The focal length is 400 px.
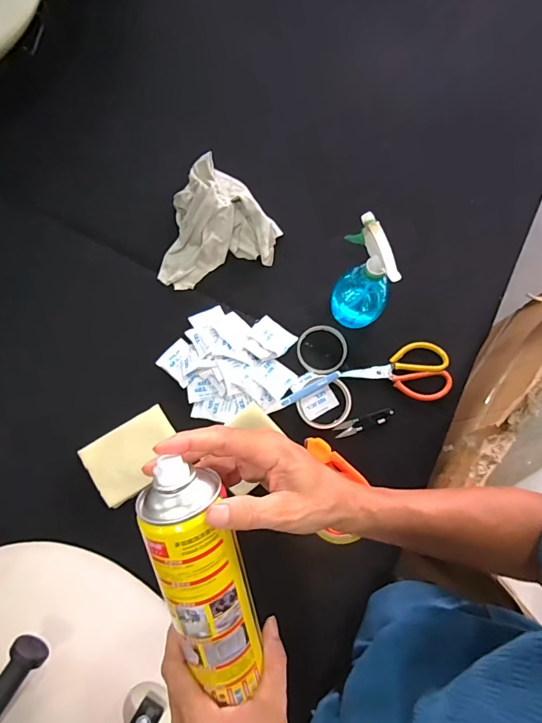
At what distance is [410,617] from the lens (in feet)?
1.41

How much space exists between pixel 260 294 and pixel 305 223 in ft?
0.52

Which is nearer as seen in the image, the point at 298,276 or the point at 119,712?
the point at 119,712

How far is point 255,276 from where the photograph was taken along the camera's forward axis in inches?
28.84

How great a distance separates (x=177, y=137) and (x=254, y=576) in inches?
41.58

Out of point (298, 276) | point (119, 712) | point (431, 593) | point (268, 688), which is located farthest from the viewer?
point (298, 276)

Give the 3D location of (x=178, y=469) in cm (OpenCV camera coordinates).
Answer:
(-6.7, 7.8, 28.8)

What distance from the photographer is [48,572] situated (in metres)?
0.57

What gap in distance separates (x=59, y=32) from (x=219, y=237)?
63.2 cm

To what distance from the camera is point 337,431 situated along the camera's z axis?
65.2cm

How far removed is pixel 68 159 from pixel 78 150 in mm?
37

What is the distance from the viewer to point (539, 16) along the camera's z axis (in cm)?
117.1

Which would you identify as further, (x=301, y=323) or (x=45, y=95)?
(x=45, y=95)

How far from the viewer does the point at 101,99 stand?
966 mm

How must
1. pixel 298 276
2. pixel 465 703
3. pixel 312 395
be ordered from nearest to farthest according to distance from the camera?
pixel 465 703 → pixel 312 395 → pixel 298 276

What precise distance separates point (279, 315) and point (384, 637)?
0.48 metres

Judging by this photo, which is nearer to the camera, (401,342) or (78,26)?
(401,342)

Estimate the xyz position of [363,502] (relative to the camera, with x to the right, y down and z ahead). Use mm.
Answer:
(79, 120, 340)

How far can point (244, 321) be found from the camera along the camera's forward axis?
2.290ft

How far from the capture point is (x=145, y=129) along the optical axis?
40.42 inches

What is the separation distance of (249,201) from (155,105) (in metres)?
0.53

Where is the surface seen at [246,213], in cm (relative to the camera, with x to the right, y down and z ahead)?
(-4.6, -27.5, 74.1)

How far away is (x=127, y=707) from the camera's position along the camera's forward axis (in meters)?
0.47
